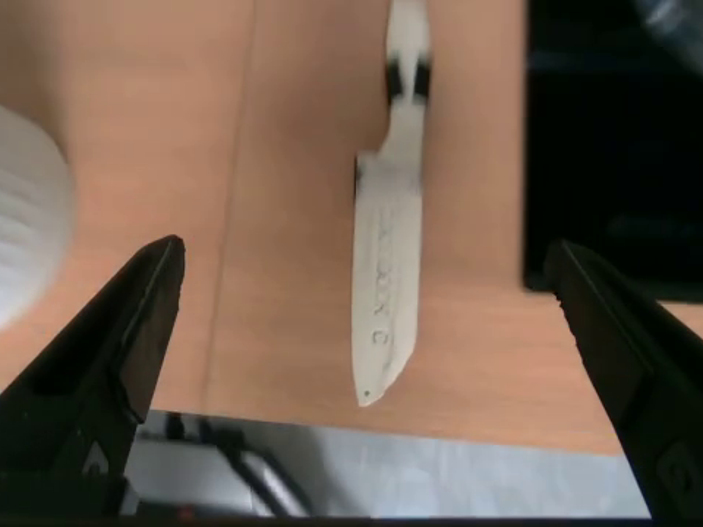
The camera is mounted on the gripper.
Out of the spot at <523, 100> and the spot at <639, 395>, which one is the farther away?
the spot at <523, 100>
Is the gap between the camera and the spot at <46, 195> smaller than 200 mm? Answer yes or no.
no
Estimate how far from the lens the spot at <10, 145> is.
~288 mm
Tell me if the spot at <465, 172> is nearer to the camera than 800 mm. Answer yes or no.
yes
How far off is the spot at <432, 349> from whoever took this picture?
~312 mm
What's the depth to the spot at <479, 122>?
~344 mm
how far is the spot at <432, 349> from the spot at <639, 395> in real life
~225 mm
